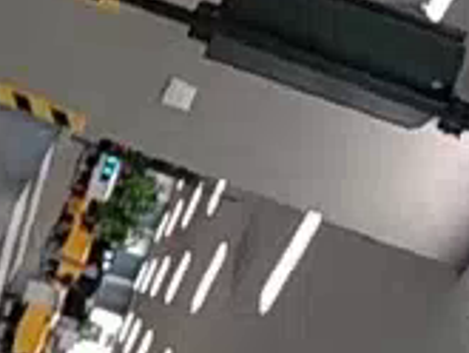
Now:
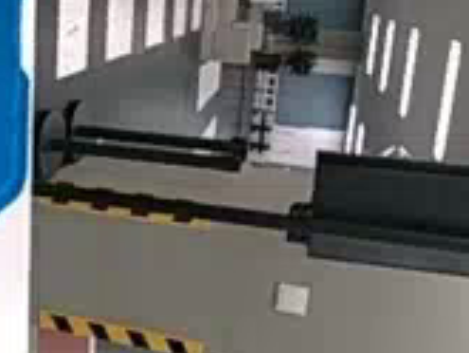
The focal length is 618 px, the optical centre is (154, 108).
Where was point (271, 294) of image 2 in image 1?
[161, 86]
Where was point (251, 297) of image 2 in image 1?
[142, 85]
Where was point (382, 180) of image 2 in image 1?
out of view
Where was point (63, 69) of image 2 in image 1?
out of view
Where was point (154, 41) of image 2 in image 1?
out of view
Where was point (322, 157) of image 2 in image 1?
out of view
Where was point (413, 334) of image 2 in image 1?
[281, 146]
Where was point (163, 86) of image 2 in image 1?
out of view
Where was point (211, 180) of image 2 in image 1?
out of view
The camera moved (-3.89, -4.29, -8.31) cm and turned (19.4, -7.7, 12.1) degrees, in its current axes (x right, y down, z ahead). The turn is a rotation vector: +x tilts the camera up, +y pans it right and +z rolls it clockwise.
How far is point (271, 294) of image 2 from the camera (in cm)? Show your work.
In image 1: (161, 86)
Lens distortion: small
With the camera's turn undone = (161, 86) rotated by (-19.4, 7.7, -12.1) degrees = (265, 291)
Parallax in x = 265 - 271 = -6 px, too small to triangulate
Depth ≈ 263.9 cm
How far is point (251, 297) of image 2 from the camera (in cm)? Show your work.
In image 1: (142, 85)
Lens distortion: small
With the camera's turn undone = (142, 85) rotated by (-19.4, 7.7, -12.1) degrees = (245, 293)
Parallax in x = 245 - 251 = -6 px, too small to triangulate
Depth ≈ 266.5 cm
